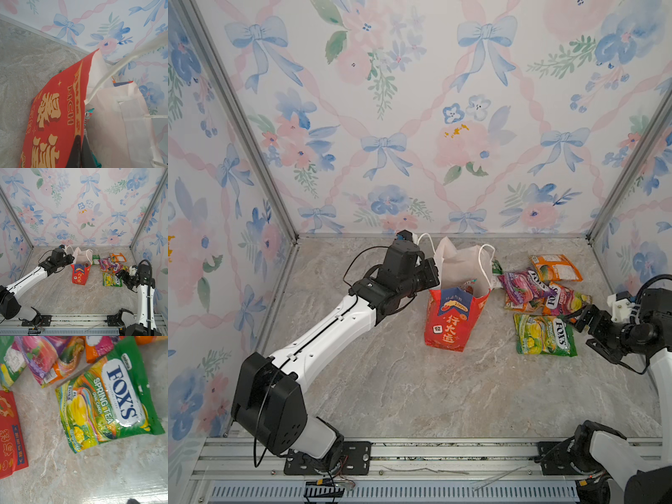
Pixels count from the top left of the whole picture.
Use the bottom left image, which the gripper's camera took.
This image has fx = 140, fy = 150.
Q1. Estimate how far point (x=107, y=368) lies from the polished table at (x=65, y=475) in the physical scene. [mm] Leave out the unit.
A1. 226

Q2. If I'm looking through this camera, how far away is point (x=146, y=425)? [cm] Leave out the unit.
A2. 22.0

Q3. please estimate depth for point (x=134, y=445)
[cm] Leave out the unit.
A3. 25.3

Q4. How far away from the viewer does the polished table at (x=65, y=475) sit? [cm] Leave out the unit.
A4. 31.8

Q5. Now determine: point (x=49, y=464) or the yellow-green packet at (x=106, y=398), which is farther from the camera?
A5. point (x=49, y=464)

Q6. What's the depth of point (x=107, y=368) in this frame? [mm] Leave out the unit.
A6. 233

